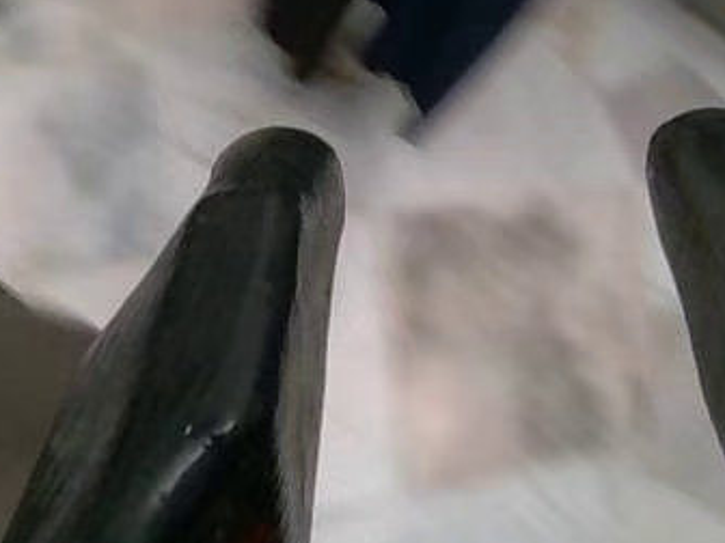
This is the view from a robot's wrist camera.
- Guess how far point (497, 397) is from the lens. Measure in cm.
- It's 92.5 centimeters away.
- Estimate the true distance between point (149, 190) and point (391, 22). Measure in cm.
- roughly 31.2 centimeters
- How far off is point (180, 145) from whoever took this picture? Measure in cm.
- It's about 96.5 centimeters away.
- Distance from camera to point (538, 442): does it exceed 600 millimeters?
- Yep.
